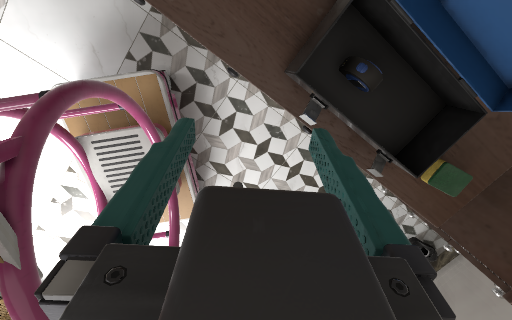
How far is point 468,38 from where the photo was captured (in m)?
0.397

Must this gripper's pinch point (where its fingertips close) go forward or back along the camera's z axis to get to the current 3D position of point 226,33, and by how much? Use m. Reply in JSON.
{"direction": "forward", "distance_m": 0.280}

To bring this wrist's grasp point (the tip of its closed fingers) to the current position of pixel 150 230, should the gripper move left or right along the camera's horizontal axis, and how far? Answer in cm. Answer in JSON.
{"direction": "left", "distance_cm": 3.9}

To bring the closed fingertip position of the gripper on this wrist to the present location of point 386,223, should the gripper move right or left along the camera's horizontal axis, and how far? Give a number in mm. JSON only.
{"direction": "right", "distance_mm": 51}

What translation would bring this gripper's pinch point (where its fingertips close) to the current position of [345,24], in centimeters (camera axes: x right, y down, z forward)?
(17.2, -23.9, 28.4)

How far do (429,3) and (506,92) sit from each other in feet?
0.763

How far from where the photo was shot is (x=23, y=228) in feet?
1.289

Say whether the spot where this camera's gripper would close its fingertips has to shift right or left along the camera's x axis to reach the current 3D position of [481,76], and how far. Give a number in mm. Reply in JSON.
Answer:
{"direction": "right", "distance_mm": 397}

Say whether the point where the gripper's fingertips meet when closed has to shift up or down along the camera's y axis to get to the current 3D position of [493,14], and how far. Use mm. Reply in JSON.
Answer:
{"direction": "up", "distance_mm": 192}

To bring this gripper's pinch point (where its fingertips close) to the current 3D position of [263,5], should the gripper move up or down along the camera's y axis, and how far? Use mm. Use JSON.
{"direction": "up", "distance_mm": 264}

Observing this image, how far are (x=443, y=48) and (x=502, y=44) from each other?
0.268 ft

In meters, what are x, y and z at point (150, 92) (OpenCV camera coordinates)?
(-0.467, -0.299, 1.053)

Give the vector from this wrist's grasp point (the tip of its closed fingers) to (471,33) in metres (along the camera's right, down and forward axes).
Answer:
(0.353, -0.188, 0.220)

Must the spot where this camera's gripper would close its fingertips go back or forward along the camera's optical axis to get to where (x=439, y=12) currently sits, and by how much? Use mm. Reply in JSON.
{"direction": "forward", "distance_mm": 209}

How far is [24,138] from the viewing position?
0.429m

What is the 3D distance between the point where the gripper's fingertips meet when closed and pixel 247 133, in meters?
1.196

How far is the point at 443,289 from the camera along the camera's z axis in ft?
5.606

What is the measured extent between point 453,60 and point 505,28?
2.61 inches

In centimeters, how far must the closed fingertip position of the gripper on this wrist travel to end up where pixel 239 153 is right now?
123.6

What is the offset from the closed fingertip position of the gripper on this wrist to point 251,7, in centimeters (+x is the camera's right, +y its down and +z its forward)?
(-0.7, -26.0, 26.6)
